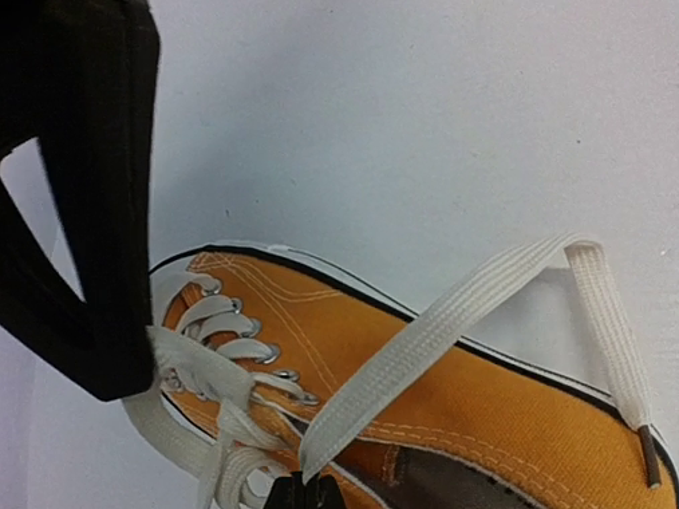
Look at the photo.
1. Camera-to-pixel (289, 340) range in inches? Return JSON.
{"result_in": 5.7}
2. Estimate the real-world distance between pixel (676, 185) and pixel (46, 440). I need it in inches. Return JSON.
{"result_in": 20.4}
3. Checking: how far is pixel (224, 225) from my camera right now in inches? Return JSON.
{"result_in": 9.9}
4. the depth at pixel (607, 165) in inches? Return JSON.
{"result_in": 5.4}
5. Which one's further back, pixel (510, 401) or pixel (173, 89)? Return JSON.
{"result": "pixel (173, 89)"}
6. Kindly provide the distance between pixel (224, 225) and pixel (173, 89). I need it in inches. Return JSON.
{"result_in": 6.6}
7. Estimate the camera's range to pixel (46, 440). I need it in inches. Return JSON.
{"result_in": 14.5}
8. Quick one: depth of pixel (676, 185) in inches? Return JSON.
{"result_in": 4.7}
